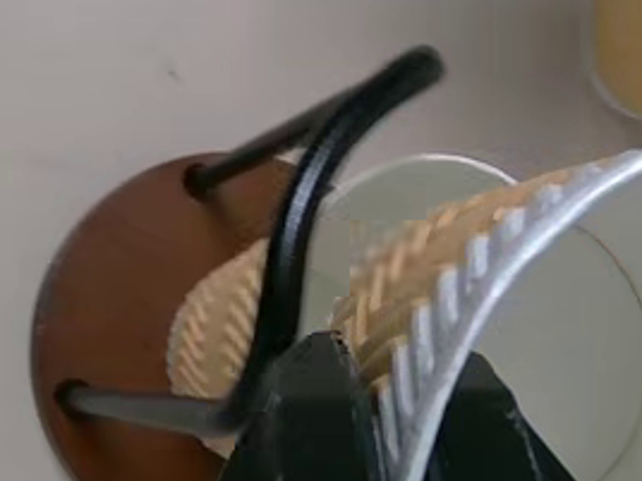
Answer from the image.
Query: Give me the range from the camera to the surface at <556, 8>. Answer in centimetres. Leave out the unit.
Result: 33.7
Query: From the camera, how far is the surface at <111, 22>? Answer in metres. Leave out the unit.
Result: 0.261
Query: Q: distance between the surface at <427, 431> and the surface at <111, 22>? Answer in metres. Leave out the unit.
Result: 0.216
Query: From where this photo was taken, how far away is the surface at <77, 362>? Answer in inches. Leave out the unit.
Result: 9.3
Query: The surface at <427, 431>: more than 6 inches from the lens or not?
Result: no
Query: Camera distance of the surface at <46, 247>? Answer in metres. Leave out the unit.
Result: 0.244
